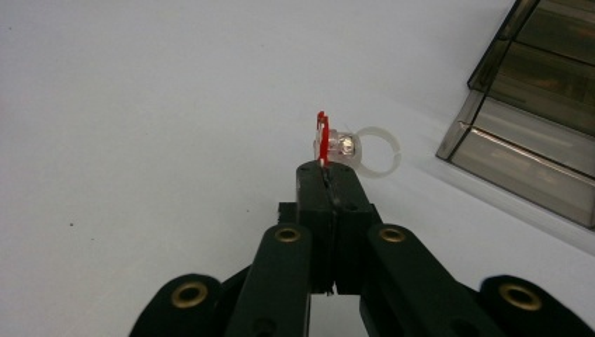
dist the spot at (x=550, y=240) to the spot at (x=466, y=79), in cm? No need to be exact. 12 centimetres
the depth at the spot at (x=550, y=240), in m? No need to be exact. 0.15 metres or so.
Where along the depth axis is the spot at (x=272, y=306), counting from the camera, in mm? I'd say 50 millimetres.
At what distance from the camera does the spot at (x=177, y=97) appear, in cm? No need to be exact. Looks like 20 centimetres.
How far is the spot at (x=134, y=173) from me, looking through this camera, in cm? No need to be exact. 17 centimetres.
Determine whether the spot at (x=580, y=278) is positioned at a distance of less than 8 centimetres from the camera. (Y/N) N.
